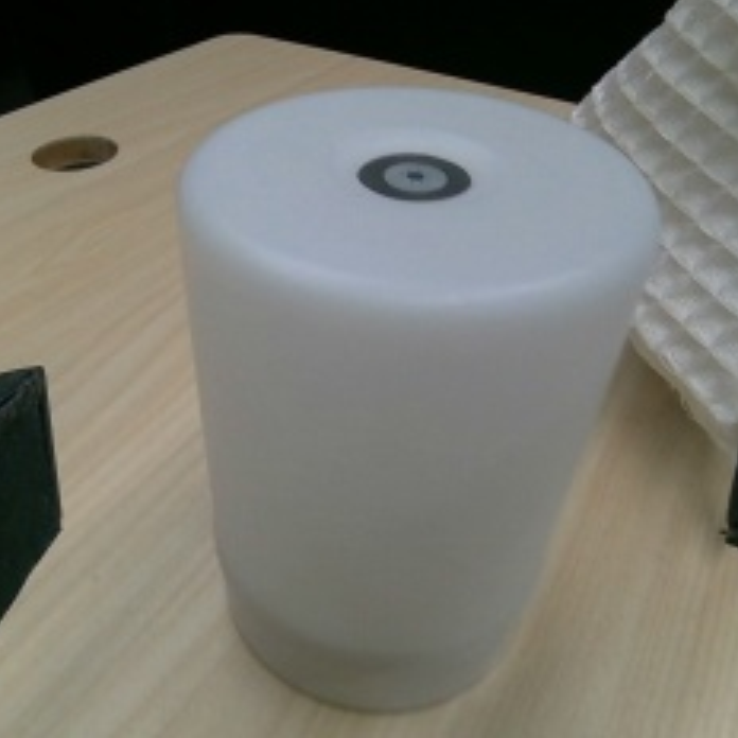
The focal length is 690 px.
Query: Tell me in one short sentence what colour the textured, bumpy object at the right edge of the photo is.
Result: The bumpy object is white.
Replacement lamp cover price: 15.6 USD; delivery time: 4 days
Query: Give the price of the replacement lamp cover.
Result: 15.6 USD
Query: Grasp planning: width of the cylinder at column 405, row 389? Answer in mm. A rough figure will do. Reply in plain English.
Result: About 76 millimeters across.
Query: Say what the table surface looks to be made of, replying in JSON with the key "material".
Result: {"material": "wood"}
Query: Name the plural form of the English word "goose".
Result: Geese
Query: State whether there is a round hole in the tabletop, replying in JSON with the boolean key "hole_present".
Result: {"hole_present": true}
